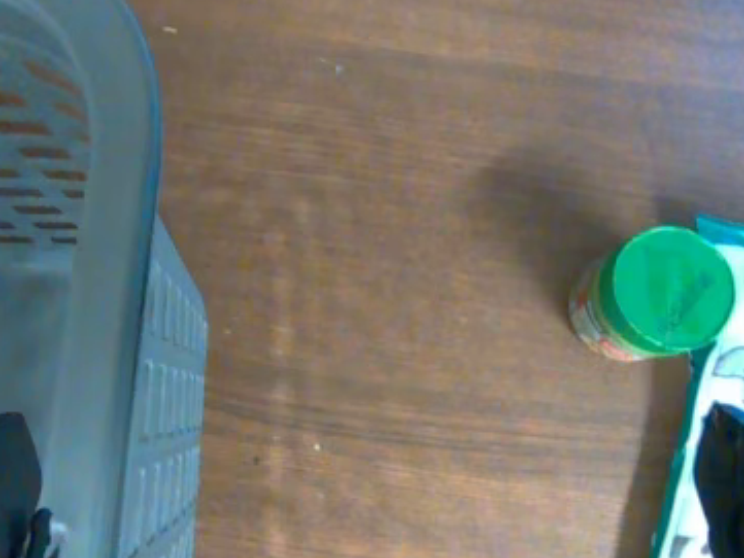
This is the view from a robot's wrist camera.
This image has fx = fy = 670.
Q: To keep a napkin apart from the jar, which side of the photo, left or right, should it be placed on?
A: left
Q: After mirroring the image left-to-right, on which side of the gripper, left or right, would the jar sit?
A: left
